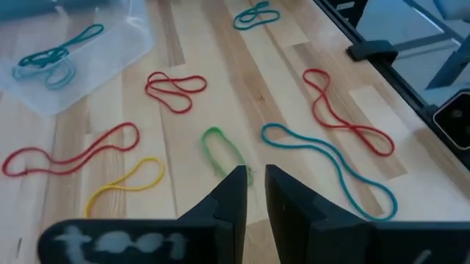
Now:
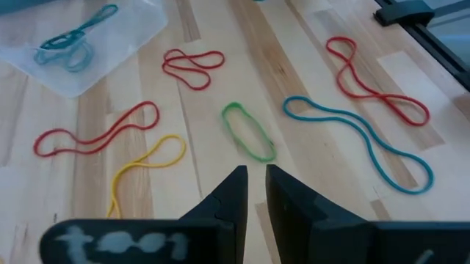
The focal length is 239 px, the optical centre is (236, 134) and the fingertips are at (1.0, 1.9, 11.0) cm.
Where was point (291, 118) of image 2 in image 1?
[268, 145]
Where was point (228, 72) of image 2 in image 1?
[209, 98]
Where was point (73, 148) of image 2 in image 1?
[46, 168]
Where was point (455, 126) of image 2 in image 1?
[416, 157]
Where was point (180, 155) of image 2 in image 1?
[158, 179]
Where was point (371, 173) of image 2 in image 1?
[342, 200]
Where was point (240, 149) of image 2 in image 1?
[218, 174]
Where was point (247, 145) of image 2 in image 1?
[225, 170]
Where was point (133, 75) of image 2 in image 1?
[115, 95]
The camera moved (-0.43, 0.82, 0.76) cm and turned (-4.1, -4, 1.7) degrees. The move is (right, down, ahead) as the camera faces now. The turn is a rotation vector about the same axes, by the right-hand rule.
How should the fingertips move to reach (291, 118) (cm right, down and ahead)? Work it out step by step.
In image 1: (268, 145)
Lens distortion: small
Corrected for the turn = (268, 145) rotated by (4.1, 4, -1.7) degrees = (285, 127)
Parallax in y = 127 − 118 = 9 px, too small to triangulate
Depth ≈ 23.9 cm
Right of the camera = (x − centre x) × depth ÷ focal length = (291 − 236) × 23.9 ÷ 239 = 5.5 cm
Down from the camera = (y − centre y) × depth ÷ focal length = (118 − 134) × 23.9 ÷ 239 = -1.6 cm
Offset = (right, down, depth) − fingertips = (5.5, -1.6, 23.9) − (1.0, 1.9, 11.0) = (4.5, -3.5, 12.9) cm
Would closing now pinch that exact spot? no
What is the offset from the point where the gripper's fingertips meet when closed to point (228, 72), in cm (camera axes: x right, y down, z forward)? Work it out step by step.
In image 1: (209, 98)
Lens distortion: small
Corrected for the turn = (209, 98) rotated by (4.1, 4, -1.7) degrees = (224, 81)
Parallax in y = 81 − 72 = 9 px, too small to triangulate
Depth ≈ 28.0 cm
Right of the camera = (x − centre x) × depth ÷ focal length = (228 − 236) × 28.0 ÷ 239 = -0.9 cm
Down from the camera = (y − centre y) × depth ÷ focal length = (72 − 134) × 28.0 ÷ 239 = -7.3 cm
Offset = (right, down, depth) − fingertips = (-0.9, -7.3, 28.0) − (1.0, 1.9, 11.0) = (-1.9, -9.2, 17.0) cm
Would closing now pinch that exact spot? no
